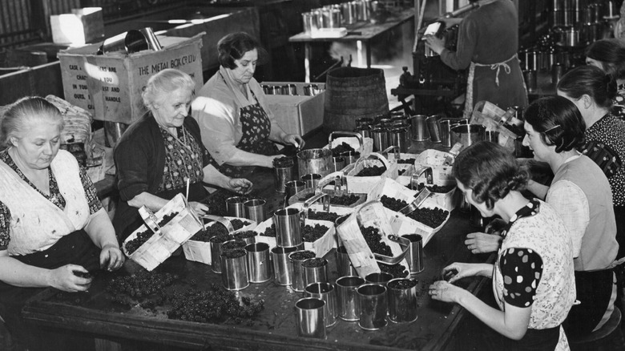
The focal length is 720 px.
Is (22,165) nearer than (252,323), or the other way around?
(252,323)

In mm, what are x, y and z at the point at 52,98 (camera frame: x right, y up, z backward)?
(-1553, 457, -4277)

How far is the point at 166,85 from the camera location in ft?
10.8

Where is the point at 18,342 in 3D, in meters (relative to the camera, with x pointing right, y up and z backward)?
(-1.19, -0.68, -2.90)

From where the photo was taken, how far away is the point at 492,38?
18.0ft

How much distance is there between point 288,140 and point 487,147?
2.24 metres

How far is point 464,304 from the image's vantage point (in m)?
2.33

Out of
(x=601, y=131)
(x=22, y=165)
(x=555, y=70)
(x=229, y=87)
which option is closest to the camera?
(x=22, y=165)

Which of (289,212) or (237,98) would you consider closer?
(289,212)

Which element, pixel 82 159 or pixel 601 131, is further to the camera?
pixel 82 159

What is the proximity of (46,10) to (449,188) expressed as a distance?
607 cm

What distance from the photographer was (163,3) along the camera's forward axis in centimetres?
991

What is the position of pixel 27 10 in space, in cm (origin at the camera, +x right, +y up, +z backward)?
(-316, 184, -795)

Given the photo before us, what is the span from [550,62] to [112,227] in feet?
17.4

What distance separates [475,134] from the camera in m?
4.11

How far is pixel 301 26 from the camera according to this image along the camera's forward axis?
10.5 metres

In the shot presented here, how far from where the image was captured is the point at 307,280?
2543 mm

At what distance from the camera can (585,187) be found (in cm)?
273

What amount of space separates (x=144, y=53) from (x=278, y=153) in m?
1.08

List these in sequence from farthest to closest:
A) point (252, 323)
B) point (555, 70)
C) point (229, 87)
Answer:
point (555, 70) > point (229, 87) > point (252, 323)

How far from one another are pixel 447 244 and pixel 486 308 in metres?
0.68

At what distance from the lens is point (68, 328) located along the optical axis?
2.59m

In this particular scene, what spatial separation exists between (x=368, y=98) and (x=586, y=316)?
2.51 m
